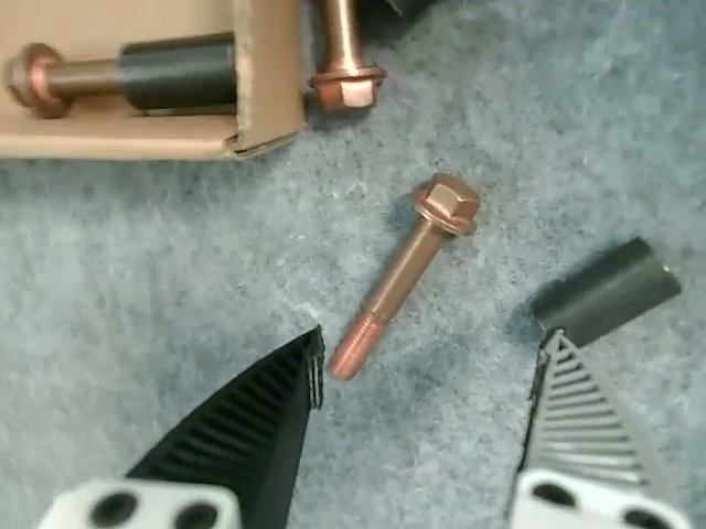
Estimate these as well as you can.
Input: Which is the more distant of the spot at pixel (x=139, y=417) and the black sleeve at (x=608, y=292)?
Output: spot at pixel (x=139, y=417)
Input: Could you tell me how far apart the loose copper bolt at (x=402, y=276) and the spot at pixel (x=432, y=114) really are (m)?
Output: 0.047
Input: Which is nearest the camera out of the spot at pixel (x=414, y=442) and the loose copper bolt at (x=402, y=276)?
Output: loose copper bolt at (x=402, y=276)
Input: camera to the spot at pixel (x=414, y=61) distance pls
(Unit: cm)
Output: 13.5
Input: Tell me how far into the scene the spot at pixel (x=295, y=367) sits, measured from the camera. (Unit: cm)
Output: 11.4
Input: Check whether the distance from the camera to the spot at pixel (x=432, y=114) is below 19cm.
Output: Yes.
